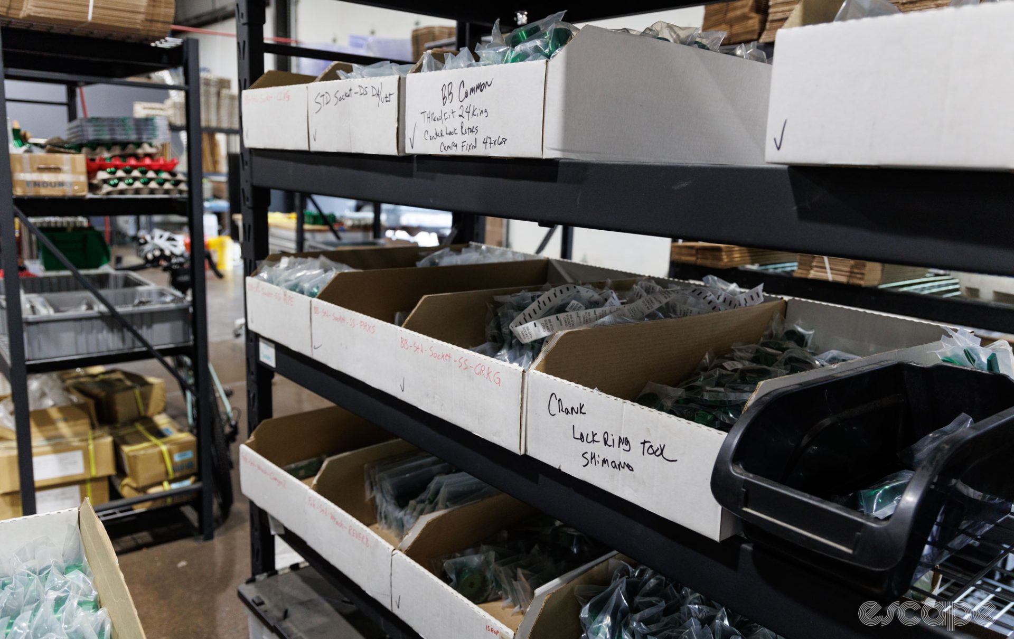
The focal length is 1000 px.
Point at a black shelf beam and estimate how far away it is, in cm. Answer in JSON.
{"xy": [103, 205], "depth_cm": 346.6}
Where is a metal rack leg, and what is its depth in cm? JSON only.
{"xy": [200, 279], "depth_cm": 348.3}
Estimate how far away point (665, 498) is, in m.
1.59
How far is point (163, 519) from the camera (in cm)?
381.2
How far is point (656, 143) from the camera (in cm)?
172.7
